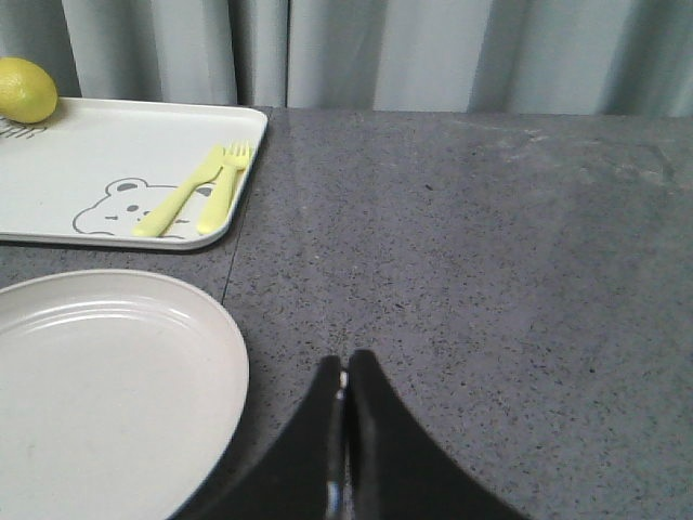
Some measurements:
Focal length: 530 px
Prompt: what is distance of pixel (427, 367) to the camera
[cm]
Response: 32.9 centimetres

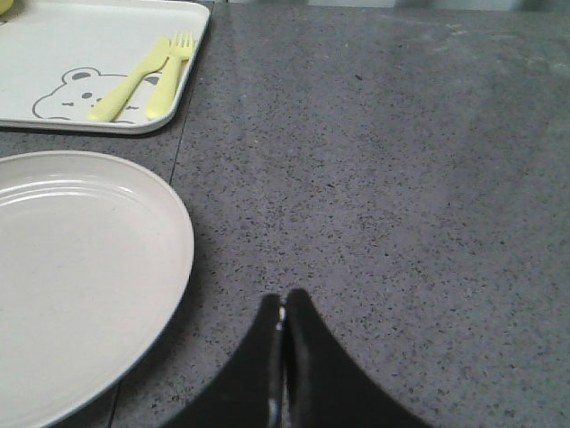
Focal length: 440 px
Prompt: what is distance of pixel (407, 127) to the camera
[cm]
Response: 40.7 centimetres

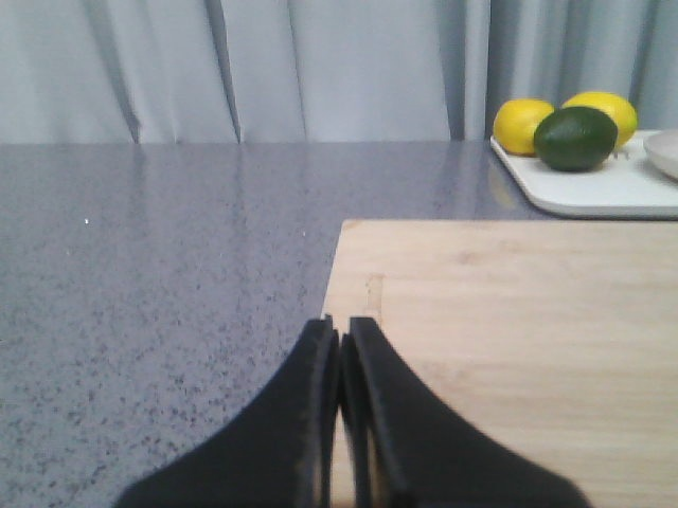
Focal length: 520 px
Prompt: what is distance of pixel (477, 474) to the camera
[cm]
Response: 6.2 centimetres

